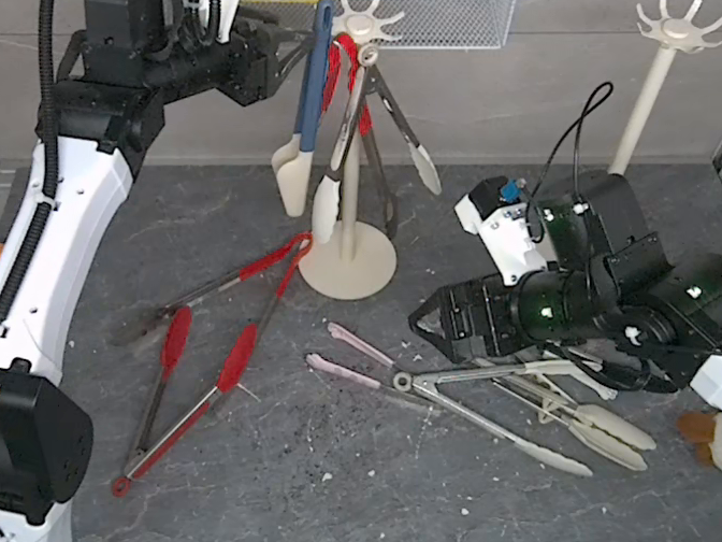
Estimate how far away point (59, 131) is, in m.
0.584
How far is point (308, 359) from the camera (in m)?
0.994
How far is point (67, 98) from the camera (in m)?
0.599
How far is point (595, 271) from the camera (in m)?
0.584
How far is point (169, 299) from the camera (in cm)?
106.8
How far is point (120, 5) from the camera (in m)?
0.593
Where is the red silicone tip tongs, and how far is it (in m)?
(239, 358), 0.947 m
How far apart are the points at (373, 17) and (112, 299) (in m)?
0.531
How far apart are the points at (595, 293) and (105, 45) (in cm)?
41.5
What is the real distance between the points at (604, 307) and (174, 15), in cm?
40.8
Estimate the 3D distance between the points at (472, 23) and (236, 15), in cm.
41.2
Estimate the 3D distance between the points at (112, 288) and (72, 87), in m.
0.530
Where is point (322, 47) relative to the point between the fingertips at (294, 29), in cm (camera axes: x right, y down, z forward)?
2.8, 1.3, 2.1
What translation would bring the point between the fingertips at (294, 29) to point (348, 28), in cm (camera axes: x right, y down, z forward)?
5.4, -0.6, 2.1
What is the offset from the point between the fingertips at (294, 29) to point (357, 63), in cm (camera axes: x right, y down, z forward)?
6.2, 3.2, 0.8
